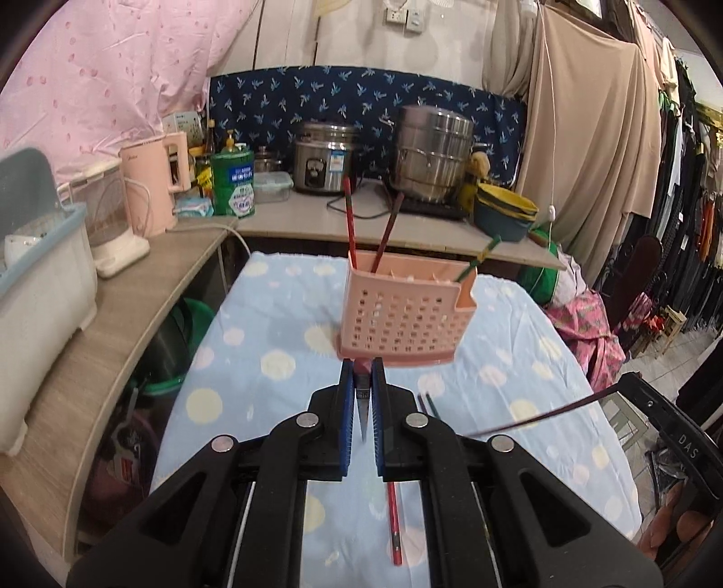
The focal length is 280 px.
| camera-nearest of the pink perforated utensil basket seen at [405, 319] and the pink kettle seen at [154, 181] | The pink perforated utensil basket. |
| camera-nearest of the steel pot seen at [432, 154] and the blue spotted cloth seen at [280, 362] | The blue spotted cloth. |
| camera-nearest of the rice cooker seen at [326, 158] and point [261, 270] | Point [261, 270]. |
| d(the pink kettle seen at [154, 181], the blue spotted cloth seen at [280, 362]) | 53.0 centimeters. |
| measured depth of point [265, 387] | 33.0 centimeters. |
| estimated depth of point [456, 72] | 95.1 centimeters. |
